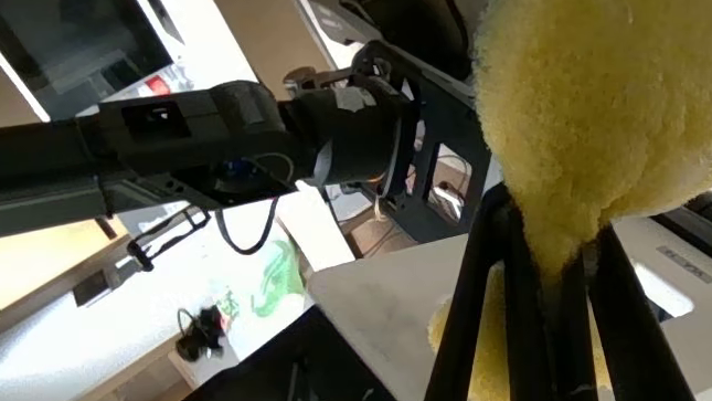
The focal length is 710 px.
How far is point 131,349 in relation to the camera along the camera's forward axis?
11.410 feet

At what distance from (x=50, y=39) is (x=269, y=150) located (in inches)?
38.41

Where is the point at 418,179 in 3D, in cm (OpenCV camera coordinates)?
(6.0, -1.9, 64.8)

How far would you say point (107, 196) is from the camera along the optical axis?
1.689 feet

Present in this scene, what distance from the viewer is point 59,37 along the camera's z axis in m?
1.394

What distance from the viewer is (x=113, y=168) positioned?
511mm

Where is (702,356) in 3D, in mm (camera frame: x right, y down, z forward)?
(169, 76, 322)

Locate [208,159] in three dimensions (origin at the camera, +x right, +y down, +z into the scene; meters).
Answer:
(-0.104, -0.029, 0.545)

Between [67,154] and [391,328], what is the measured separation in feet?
0.959

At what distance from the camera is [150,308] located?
352.4 cm

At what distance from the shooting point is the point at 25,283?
11.275 feet

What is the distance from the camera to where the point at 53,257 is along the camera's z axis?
3.457 m

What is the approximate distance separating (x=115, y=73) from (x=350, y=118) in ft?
3.242

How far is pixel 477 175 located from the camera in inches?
22.79

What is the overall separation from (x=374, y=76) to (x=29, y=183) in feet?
0.979

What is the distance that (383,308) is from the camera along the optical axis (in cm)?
31.6

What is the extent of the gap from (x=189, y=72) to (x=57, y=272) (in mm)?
2271
